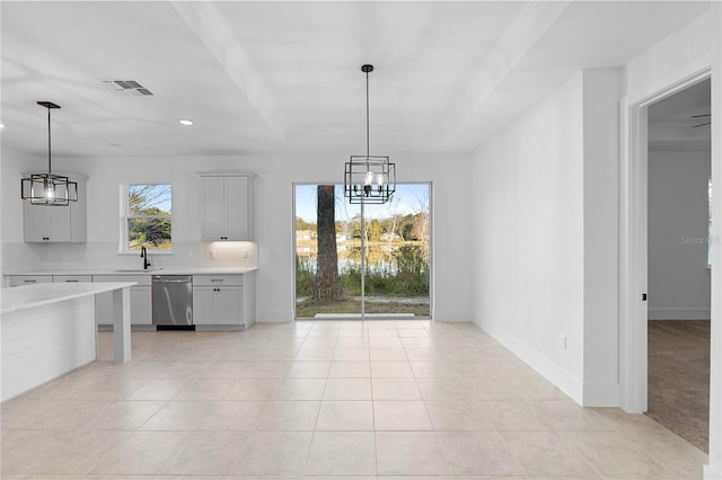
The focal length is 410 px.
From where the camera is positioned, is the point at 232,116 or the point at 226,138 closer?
the point at 232,116

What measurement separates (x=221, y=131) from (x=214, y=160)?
1.58 m

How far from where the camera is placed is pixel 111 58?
3.02 metres

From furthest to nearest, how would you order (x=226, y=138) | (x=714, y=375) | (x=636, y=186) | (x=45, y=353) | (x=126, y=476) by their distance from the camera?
1. (x=226, y=138)
2. (x=45, y=353)
3. (x=636, y=186)
4. (x=126, y=476)
5. (x=714, y=375)

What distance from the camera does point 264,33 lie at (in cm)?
305

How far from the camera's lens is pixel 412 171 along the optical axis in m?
6.56

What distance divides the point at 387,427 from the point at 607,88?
311cm

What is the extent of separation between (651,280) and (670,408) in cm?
409

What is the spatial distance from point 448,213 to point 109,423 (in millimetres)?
5121

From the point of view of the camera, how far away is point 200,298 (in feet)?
19.5

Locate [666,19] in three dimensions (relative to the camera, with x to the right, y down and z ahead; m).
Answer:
(1.87, -1.35, 2.49)

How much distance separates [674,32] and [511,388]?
294 cm

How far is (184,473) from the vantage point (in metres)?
2.34

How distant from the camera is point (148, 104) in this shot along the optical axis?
408cm

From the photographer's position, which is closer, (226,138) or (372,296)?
(226,138)

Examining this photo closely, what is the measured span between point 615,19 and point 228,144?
15.7 feet

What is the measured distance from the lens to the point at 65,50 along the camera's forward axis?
2.90 metres

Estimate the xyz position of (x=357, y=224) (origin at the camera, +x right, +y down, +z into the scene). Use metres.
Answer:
(-0.07, -0.25, 6.76)

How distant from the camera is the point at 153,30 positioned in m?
2.61

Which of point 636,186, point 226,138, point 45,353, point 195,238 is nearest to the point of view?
point 636,186

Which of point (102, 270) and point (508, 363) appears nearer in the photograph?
point (508, 363)

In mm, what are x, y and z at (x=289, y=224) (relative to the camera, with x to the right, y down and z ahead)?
(-1152, -245, 6531)

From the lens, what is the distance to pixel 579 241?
329cm
